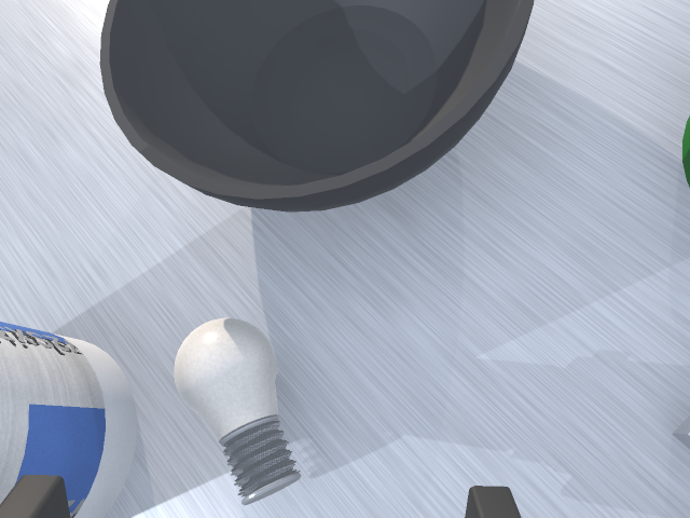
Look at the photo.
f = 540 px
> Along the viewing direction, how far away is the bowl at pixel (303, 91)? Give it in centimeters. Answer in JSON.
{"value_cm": 18.6}
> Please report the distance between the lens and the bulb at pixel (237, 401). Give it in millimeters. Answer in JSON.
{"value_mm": 138}
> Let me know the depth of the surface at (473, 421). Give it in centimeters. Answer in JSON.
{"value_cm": 14.5}
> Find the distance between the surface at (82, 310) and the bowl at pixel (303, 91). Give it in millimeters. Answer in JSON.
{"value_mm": 108}
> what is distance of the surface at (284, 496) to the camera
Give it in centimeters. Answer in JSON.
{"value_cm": 15.1}
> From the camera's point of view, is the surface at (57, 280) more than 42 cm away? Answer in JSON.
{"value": false}
